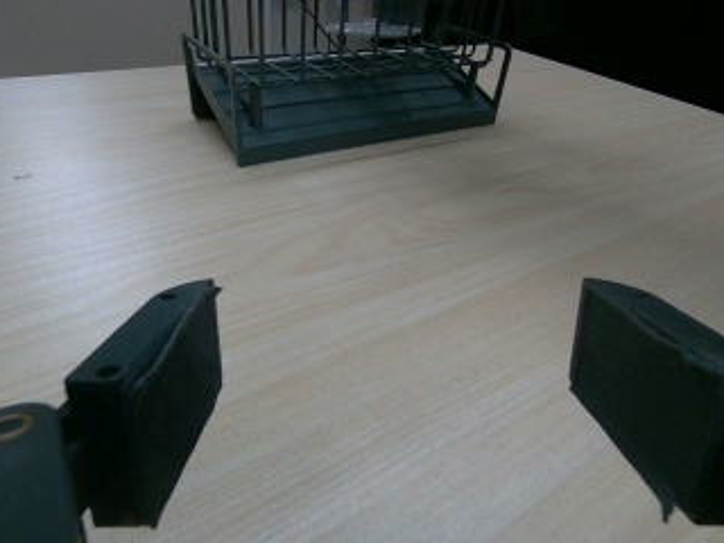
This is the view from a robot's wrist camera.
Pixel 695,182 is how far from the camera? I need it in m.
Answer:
0.359 meters
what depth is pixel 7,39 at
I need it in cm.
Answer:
123.5 centimeters
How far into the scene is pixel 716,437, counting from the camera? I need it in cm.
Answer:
6.4 centimeters
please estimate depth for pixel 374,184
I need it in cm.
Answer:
30.7 centimeters
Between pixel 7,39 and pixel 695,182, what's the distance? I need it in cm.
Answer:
154.4 centimeters
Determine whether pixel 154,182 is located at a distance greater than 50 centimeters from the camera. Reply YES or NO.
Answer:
NO
